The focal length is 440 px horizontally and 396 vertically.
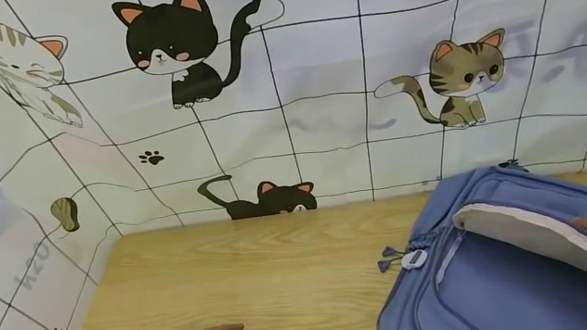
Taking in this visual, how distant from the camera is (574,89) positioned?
63.0 centimetres

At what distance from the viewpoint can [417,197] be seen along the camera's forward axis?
765 mm

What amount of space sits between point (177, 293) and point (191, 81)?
15.12 inches

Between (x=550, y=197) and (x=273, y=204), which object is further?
(x=273, y=204)

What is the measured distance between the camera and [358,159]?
0.721m

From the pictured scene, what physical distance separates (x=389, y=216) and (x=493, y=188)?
17.9cm

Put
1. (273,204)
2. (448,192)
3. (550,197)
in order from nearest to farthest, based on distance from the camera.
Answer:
(550,197), (448,192), (273,204)

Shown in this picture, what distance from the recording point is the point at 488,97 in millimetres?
646

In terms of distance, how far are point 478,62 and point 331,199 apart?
349 millimetres

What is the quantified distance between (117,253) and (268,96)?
0.456 m

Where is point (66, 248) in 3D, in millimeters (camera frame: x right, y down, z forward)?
(-344, 141, 676)

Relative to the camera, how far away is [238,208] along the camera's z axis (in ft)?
2.619

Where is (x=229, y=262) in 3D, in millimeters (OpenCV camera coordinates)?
(-108, 185, 747)

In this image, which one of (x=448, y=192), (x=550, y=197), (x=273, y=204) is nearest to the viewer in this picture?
(x=550, y=197)

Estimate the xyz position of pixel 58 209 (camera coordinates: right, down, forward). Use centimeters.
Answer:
(-35.1, 7.4, 66.8)

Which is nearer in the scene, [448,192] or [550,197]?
[550,197]

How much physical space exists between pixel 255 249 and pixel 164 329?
19.8 centimetres

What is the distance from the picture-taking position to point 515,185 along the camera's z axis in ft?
2.139

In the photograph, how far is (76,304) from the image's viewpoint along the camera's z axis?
68.5cm

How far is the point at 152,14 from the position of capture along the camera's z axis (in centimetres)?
48.2

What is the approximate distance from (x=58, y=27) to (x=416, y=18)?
0.399 metres

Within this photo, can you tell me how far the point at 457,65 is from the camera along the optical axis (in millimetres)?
595
